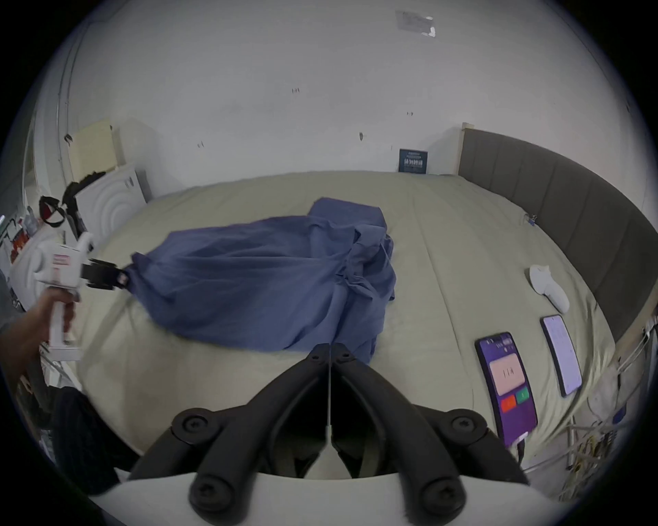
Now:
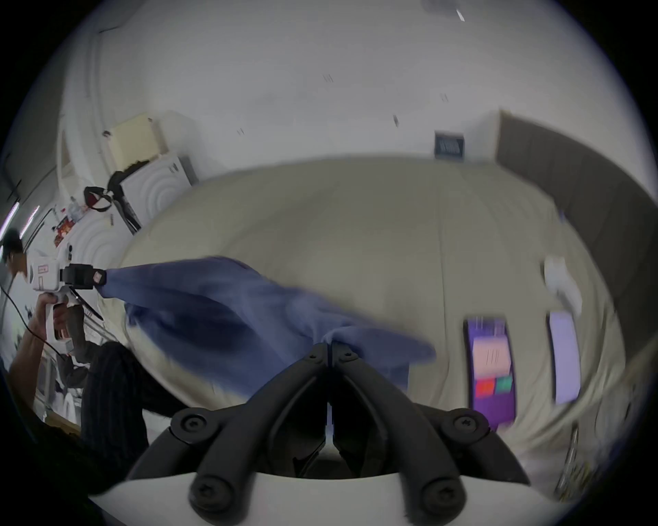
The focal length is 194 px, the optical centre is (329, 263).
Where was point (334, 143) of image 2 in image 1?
[298, 159]
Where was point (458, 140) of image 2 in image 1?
[421, 156]
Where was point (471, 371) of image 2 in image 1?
[493, 388]
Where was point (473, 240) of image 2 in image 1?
[461, 255]
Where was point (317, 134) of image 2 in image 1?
[280, 150]
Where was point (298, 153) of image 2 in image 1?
[259, 169]
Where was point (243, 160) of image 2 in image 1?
[200, 176]
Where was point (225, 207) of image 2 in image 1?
[181, 227]
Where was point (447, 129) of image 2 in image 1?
[411, 146]
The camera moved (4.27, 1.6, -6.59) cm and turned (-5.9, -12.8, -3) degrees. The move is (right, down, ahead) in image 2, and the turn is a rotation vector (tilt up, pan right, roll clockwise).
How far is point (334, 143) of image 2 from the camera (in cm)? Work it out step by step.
Same point in image 1: (298, 159)
Lens distortion: too large to triangulate
Estimated depth ≈ 100.8 cm
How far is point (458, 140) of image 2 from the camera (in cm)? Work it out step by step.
Same point in image 1: (421, 156)
Lens distortion: too large to triangulate
Estimated depth ≈ 79.1 cm
